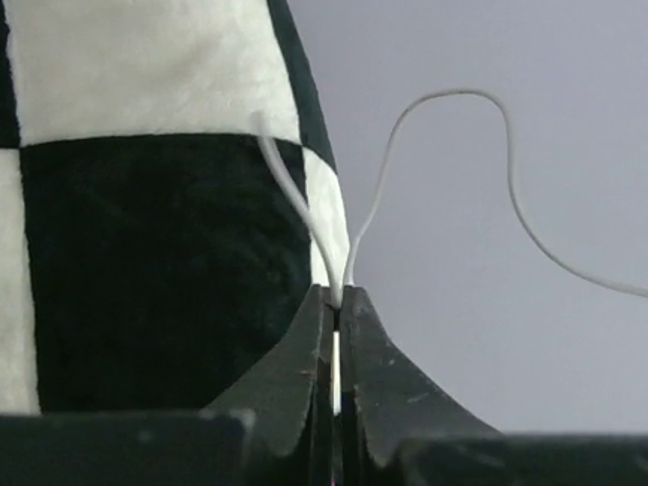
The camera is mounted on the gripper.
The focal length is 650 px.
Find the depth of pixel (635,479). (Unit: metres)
roughly 0.03 m
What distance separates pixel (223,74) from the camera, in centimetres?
roughly 34 cm
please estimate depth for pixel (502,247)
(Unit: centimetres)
roughly 67 cm
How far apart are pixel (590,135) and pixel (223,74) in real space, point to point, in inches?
roughly 18 in
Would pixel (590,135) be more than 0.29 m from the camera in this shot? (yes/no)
yes
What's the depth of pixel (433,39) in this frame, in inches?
roughly 26 in
